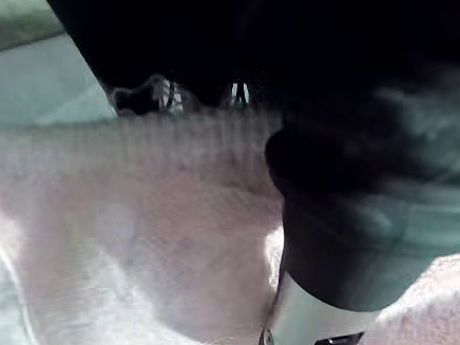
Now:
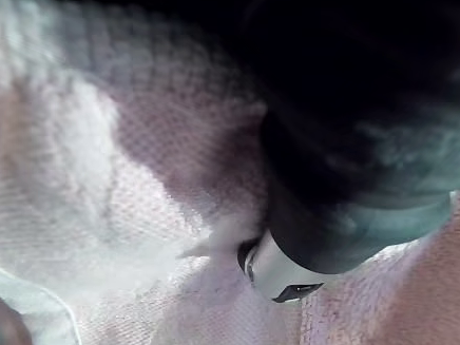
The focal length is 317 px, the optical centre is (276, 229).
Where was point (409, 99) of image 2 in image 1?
on the gripper
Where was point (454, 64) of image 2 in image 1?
on the gripper
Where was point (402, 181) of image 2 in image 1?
on the gripper
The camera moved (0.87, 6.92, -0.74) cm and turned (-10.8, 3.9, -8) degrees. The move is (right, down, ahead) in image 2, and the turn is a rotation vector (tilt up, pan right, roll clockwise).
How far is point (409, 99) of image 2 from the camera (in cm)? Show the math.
Same point in image 1: it moves with the camera, so can't triangulate
Depth by eye ≈ 5.1 cm
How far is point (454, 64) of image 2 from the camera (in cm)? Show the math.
Same point in image 1: it moves with the camera, so can't triangulate
Depth by eye ≈ 4.6 cm
